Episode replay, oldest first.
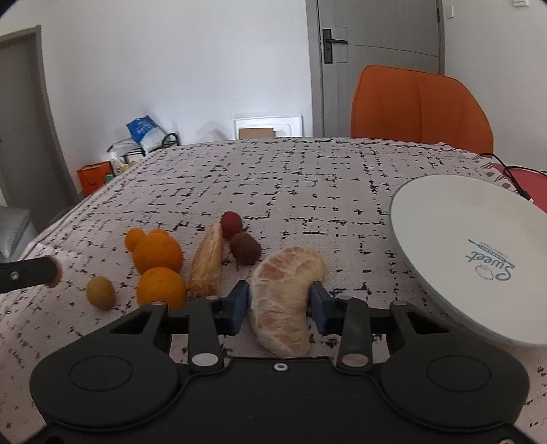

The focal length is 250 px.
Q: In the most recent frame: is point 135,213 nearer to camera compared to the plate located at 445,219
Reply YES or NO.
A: NO
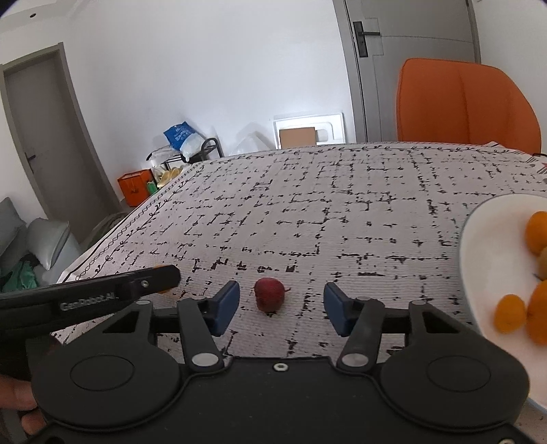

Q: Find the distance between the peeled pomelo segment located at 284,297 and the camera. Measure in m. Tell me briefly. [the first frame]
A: 0.119 m, roughly.
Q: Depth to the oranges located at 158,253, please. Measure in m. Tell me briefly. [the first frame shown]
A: Roughly 0.168 m.
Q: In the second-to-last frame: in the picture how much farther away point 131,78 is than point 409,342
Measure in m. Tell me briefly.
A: The gap is 1.445 m.
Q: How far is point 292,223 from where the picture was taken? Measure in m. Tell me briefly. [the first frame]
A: The camera is 0.239 m from point 292,223.
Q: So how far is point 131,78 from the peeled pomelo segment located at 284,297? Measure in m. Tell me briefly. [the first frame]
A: Approximately 2.181 m.
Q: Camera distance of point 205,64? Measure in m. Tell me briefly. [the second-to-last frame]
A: 1.430 m or so.
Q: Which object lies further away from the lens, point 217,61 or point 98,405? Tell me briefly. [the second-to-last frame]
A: It would be point 217,61.
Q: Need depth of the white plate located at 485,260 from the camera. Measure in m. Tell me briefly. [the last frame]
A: 0.139 m or so.
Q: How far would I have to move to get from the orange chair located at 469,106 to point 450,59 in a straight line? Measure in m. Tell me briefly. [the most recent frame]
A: approx 0.985 m
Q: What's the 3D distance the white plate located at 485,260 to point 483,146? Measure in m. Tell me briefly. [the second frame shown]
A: About 0.319 m.
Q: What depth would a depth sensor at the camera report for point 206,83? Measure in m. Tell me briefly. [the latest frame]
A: Estimated at 1.577 m.
